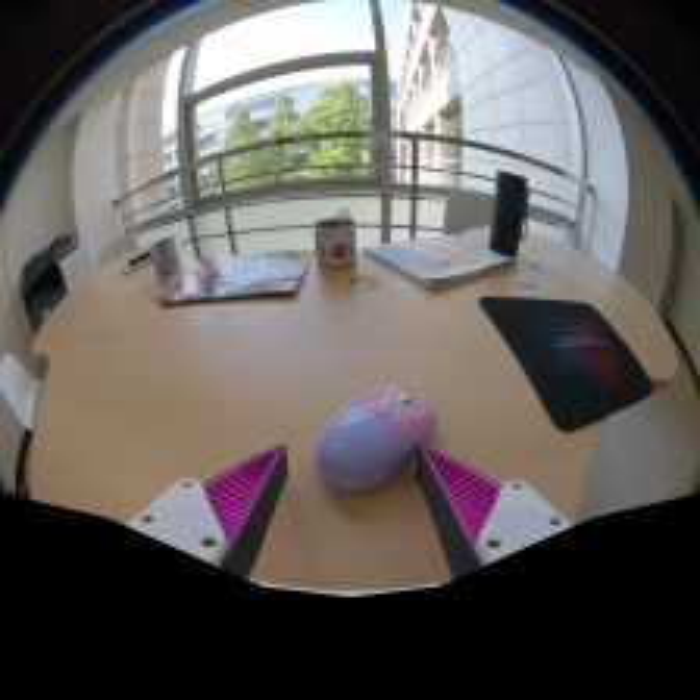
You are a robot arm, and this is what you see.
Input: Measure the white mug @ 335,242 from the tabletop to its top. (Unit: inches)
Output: Around 3.3 in
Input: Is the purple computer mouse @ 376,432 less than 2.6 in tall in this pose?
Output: Yes
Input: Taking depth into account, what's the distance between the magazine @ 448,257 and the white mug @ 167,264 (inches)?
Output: Around 25.0 in
